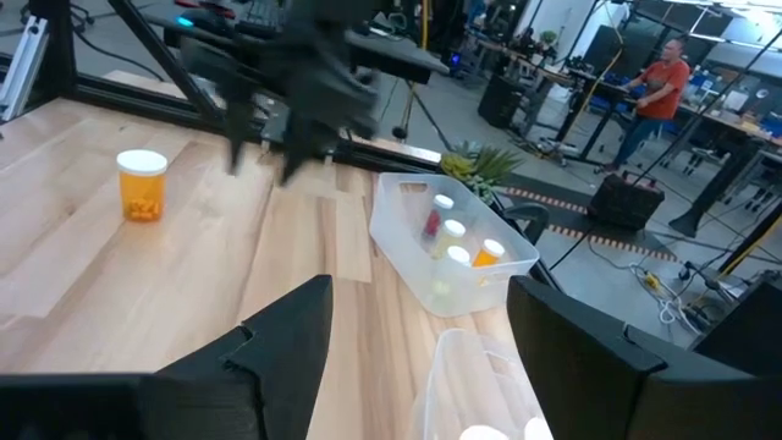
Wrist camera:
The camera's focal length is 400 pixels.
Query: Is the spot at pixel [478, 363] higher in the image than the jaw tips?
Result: nope
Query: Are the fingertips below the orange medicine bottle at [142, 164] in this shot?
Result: yep
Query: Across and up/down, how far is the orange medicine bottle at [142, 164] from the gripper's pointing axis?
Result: left: 10.3 inches, down: 1.1 inches
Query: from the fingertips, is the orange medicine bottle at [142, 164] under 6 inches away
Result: nope
